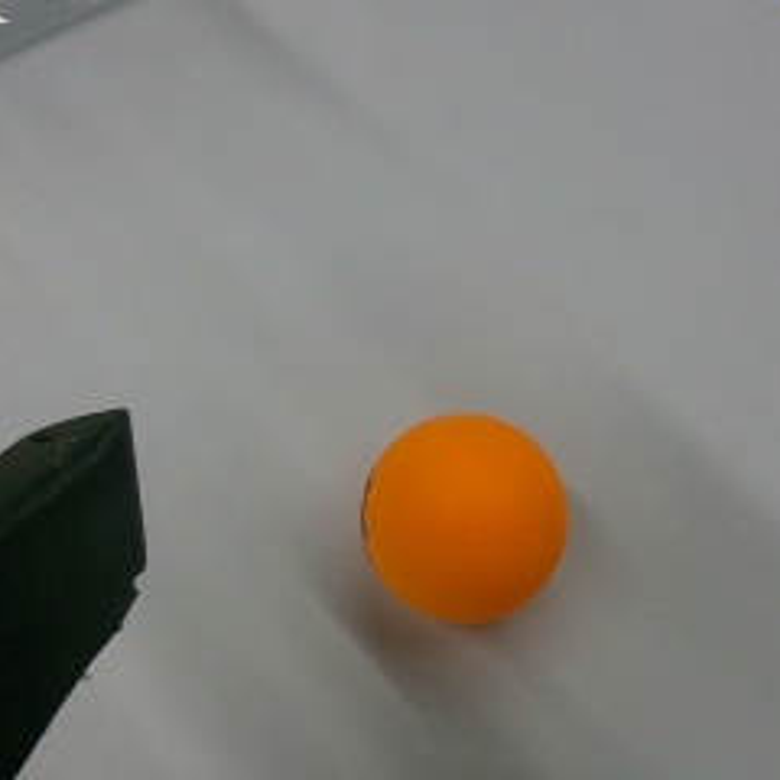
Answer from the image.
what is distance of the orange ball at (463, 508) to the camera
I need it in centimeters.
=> 12.2
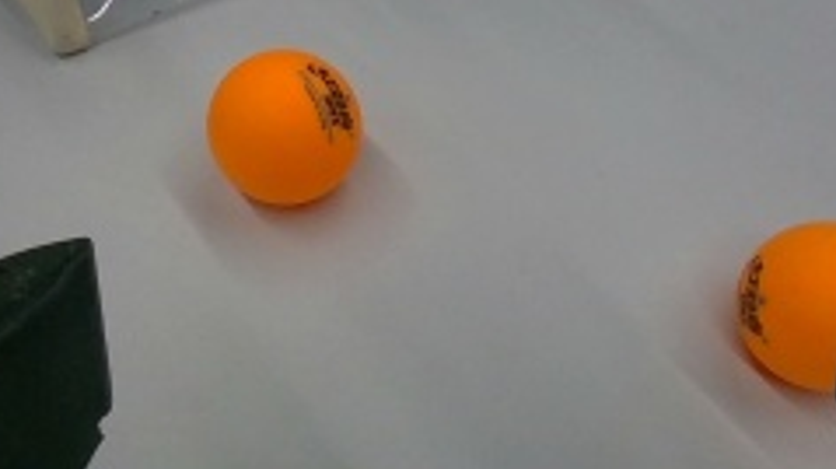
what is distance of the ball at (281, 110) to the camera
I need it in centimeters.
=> 18.3
